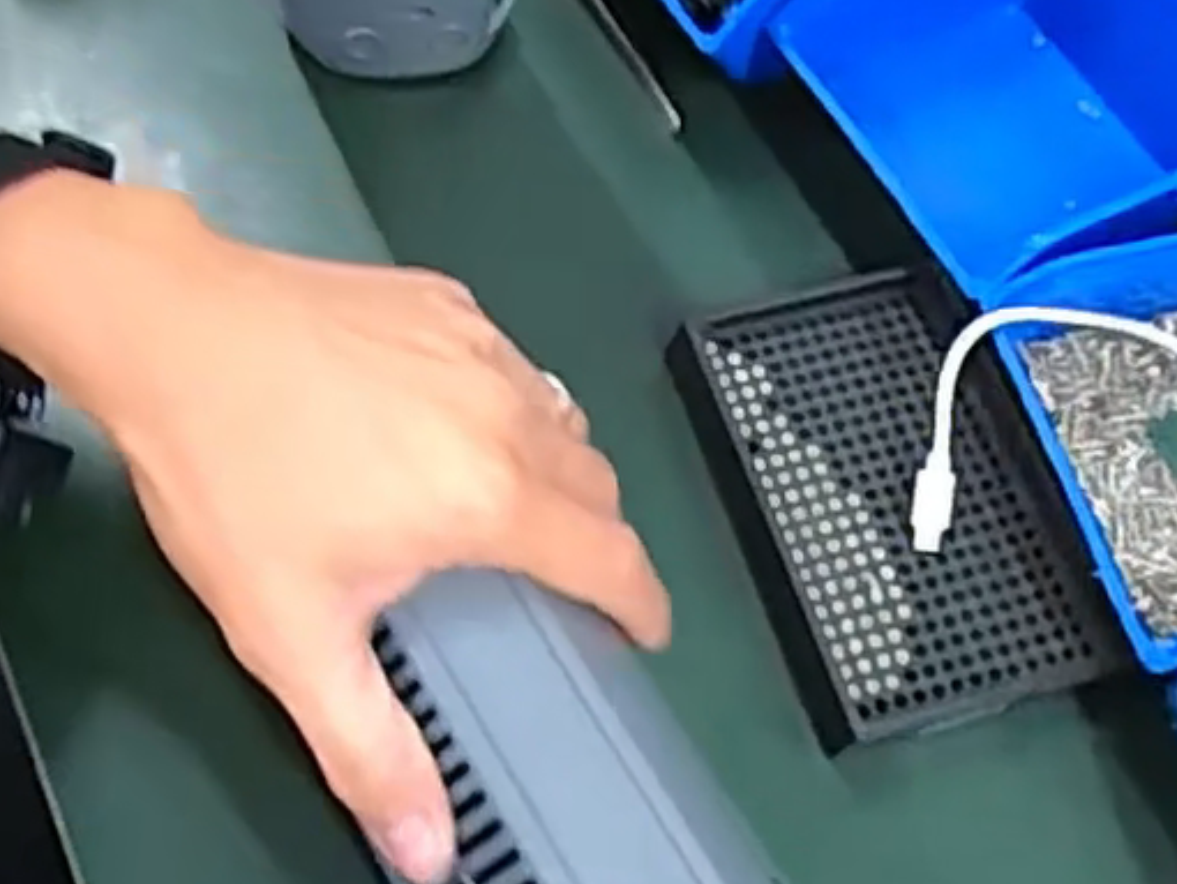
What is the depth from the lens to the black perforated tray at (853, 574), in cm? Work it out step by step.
Edges: (816, 288), (985, 716)
True size across the line of sight ≈ 14.0 cm
Size in pixels = √((985 - 816)² + (716 - 288)²) = 460 px
Focal length ≈ 1390 px
Distance from the camera = focal length · true size / size in pixels = 1390 · 14.0 / 460 = 42.3 cm
